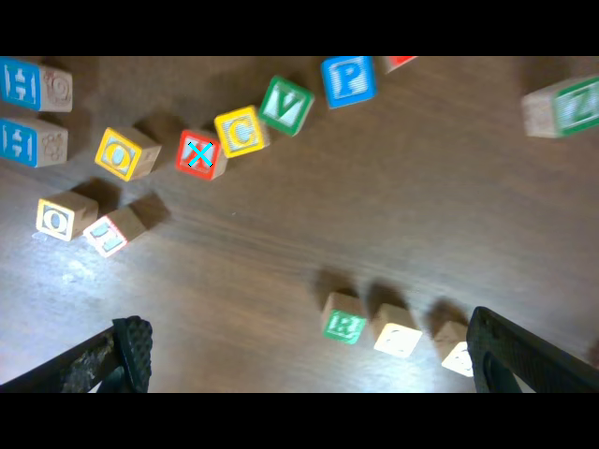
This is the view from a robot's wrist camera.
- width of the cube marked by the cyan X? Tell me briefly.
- Width-wise, the cube marked by the cyan X comes in at 4 cm.
